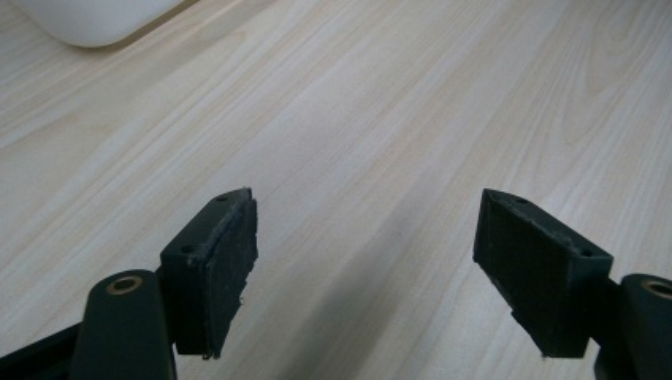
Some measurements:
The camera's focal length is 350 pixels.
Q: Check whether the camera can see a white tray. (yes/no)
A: yes
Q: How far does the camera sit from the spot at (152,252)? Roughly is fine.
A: 133 millimeters
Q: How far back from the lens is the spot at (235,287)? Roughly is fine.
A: 81 millimeters
